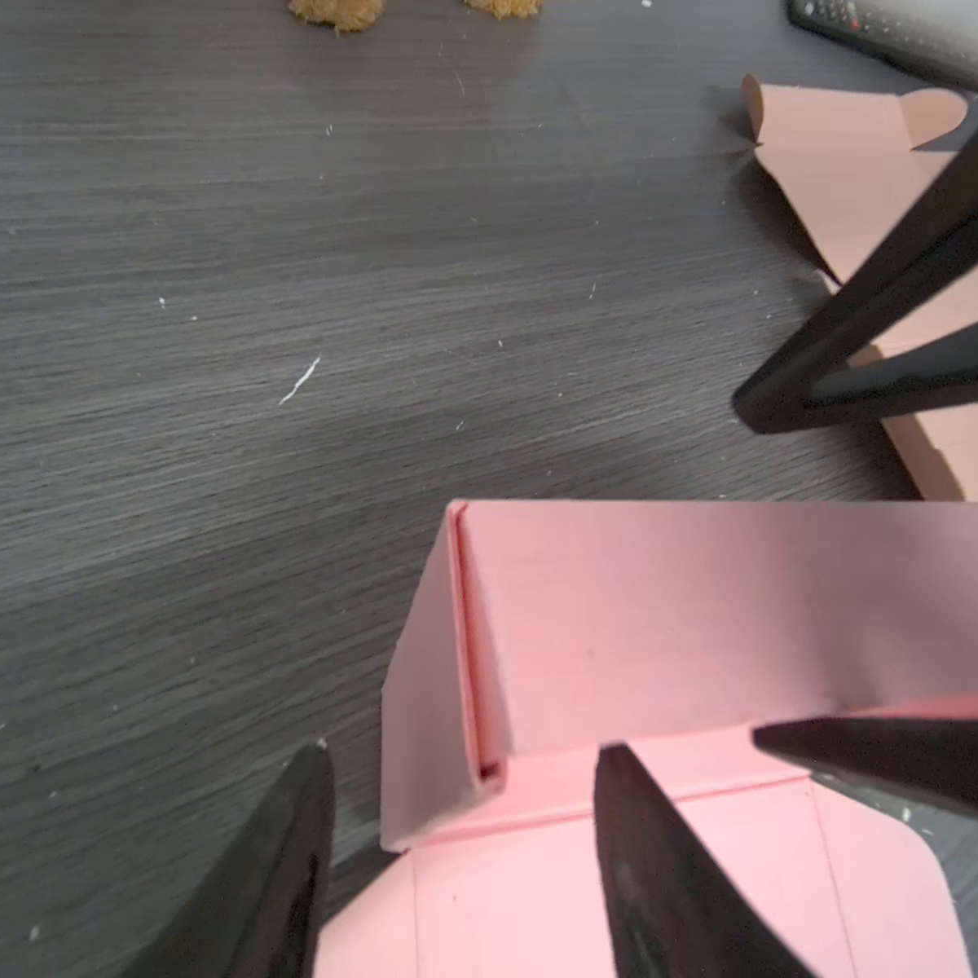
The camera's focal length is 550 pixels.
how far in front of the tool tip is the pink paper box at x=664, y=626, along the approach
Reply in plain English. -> Around 0.008 m forward.
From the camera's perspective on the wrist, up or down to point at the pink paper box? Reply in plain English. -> Up, as the camera sees it.
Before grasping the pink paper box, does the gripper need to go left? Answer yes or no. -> no
